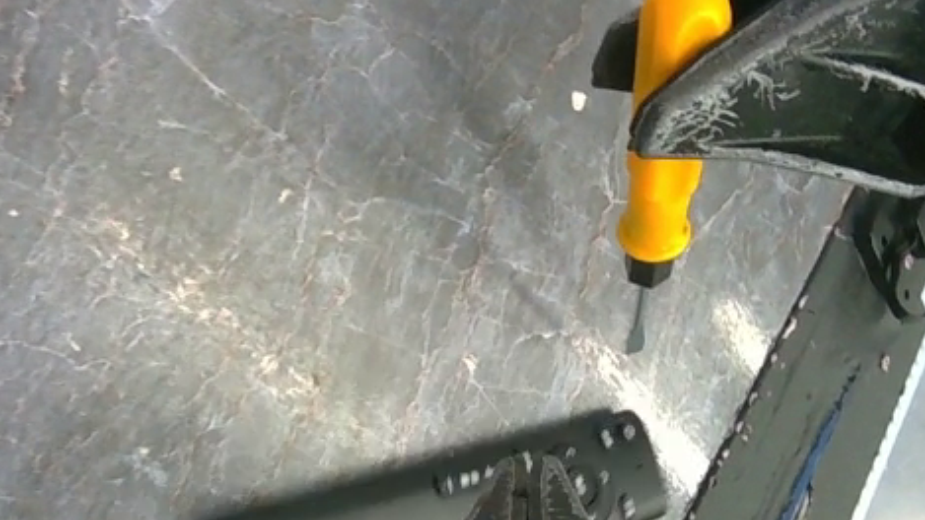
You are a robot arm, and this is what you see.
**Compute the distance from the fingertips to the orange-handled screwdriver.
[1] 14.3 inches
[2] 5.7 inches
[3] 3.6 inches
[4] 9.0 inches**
3

